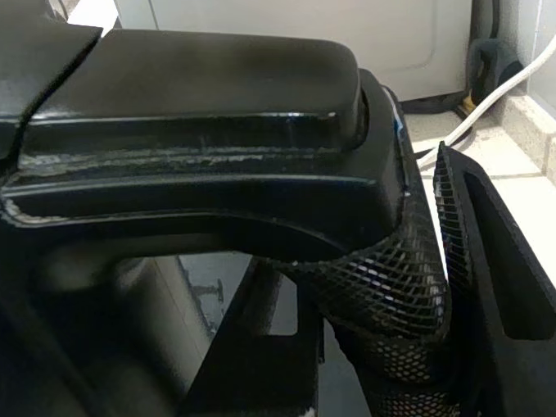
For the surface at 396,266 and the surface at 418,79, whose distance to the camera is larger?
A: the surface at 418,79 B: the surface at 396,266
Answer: A
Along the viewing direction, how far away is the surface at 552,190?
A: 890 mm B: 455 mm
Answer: B
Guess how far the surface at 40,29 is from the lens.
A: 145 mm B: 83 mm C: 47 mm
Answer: B
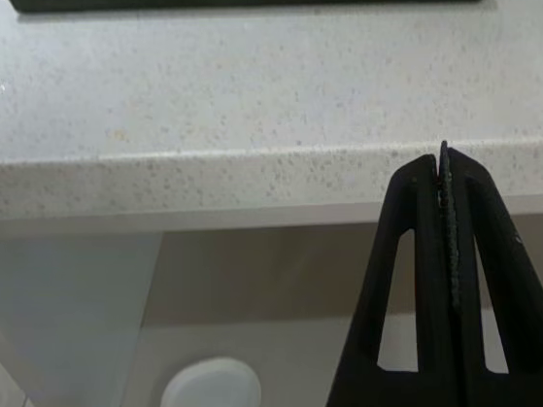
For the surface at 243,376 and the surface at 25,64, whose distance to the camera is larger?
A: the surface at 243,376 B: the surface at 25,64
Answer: A
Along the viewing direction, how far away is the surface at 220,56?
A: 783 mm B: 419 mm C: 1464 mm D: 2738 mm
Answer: B
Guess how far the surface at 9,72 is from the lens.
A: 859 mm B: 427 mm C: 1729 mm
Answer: B
